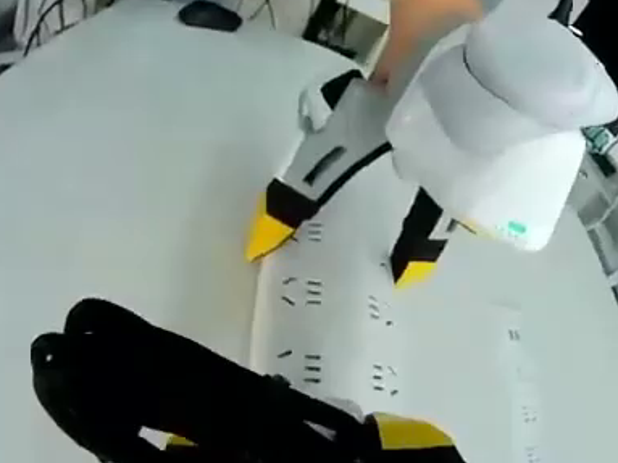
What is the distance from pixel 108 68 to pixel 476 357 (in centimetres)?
46.9

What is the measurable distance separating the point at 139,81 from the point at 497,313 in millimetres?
444

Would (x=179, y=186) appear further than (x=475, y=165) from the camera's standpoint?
Yes

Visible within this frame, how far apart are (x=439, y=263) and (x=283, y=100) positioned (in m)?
0.25

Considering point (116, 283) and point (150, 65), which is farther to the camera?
point (150, 65)

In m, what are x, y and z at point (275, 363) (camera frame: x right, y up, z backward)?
(-0.018, -0.069, -0.168)

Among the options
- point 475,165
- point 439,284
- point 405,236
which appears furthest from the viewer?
point 439,284

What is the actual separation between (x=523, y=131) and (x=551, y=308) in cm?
42.0

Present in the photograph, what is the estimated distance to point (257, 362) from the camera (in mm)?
172

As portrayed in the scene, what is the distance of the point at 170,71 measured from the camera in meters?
0.33

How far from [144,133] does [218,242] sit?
127mm

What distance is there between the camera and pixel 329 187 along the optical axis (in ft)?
0.57

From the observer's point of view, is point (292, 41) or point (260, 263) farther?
point (292, 41)

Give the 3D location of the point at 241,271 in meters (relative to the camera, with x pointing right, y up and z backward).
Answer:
(-0.044, -0.026, -0.219)

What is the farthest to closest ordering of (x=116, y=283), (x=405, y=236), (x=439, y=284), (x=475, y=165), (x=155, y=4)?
(x=155, y=4), (x=439, y=284), (x=405, y=236), (x=116, y=283), (x=475, y=165)

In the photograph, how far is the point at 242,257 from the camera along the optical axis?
0.23 m

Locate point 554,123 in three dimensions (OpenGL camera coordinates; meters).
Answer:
(0.064, 0.031, -0.070)

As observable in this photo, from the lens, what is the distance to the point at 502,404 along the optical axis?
239mm

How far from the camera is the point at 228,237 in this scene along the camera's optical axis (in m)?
0.23

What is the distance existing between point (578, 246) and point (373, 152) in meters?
0.73

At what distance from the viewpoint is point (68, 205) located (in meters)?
0.19

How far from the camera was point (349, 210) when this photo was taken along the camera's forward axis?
0.845 feet

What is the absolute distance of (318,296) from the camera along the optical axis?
0.20 meters
